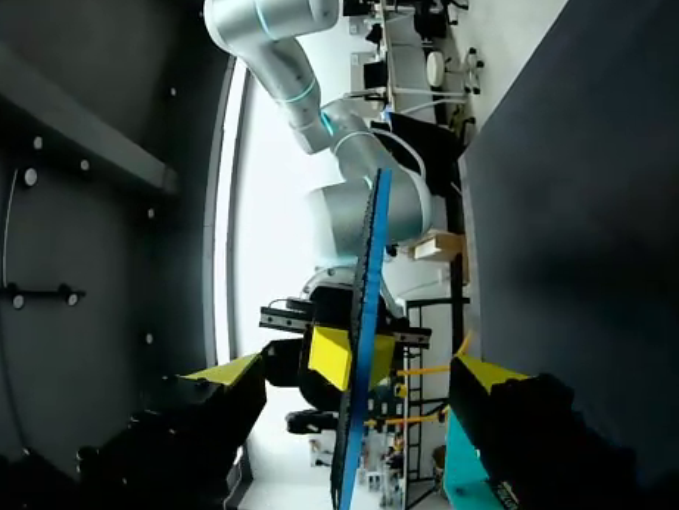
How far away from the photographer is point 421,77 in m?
3.298

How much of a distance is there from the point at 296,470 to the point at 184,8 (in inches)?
238.64

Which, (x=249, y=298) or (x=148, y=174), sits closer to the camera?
(x=148, y=174)

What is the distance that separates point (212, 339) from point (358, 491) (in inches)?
95.21

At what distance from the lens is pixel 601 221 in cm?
32.5

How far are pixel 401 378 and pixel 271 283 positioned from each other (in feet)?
5.352

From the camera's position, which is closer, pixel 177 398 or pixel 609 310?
pixel 177 398

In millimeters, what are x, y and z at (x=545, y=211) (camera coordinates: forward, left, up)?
(480, -379, 77)

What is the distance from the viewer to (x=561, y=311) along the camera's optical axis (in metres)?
0.434

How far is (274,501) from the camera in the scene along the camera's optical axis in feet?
8.882

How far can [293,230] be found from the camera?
3.278m

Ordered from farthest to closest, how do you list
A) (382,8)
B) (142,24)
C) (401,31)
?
1. (401,31)
2. (382,8)
3. (142,24)

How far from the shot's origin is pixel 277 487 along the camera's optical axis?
9.910 feet

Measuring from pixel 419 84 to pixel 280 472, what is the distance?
506.0cm

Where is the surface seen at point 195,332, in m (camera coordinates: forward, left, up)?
(2.989, 1.537, -0.828)

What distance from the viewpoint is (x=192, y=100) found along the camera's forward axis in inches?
124.26

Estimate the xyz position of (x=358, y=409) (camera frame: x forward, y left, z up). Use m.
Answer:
(0.099, -0.006, -0.053)

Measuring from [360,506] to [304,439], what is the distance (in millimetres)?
1030

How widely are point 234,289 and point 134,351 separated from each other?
1334 mm

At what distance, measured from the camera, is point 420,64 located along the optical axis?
3316 mm

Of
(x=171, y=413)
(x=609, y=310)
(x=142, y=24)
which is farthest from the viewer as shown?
(x=142, y=24)

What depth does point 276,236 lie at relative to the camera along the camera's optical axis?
3.291 meters
